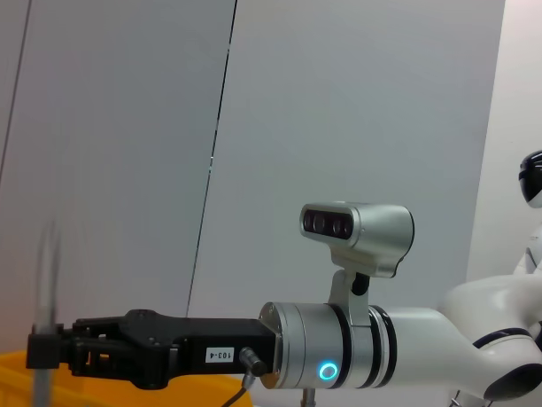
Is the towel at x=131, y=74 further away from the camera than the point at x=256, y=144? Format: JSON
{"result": null}
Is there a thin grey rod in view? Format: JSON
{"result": true}
